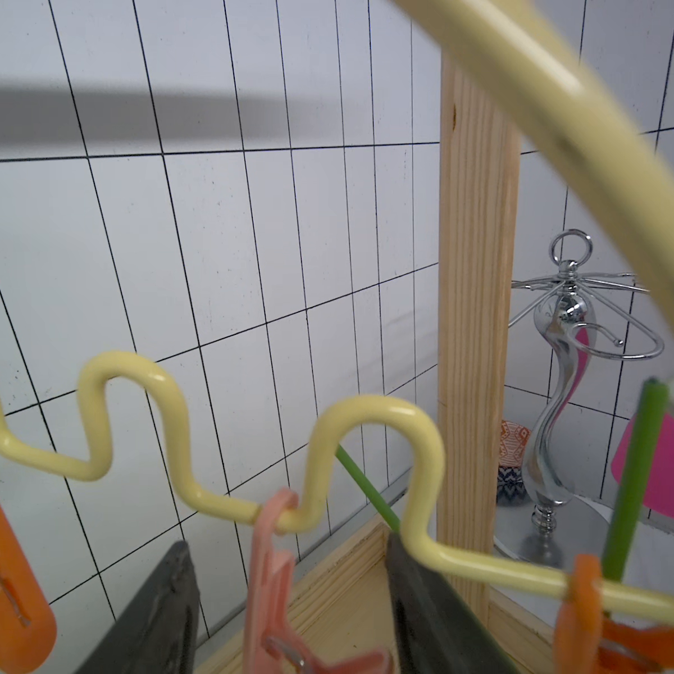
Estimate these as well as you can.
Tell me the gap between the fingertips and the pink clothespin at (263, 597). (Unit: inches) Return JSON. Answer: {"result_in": 0.4}
